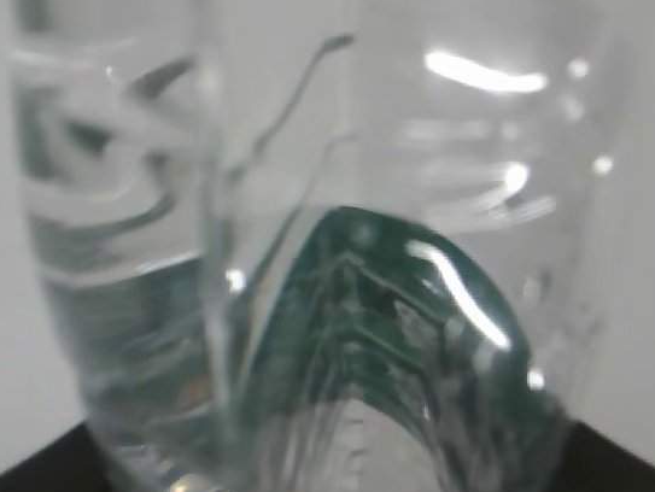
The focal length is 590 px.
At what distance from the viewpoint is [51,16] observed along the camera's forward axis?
0.306 meters

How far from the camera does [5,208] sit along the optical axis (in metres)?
0.305

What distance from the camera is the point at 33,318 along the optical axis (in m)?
0.335

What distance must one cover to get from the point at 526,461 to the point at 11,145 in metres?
0.307

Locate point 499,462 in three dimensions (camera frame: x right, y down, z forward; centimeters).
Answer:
(2.4, 3.0, 8.5)

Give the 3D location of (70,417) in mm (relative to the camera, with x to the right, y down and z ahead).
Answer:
(-159, 106, 374)

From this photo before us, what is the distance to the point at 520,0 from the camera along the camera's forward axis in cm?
34.0

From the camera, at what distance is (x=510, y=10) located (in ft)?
1.116

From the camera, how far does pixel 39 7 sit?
303mm

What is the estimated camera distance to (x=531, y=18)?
0.339 m

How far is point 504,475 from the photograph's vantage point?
0.083 m

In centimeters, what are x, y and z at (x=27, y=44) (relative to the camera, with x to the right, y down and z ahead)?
(-15.3, -10.3, 30.0)

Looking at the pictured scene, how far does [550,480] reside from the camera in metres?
0.069
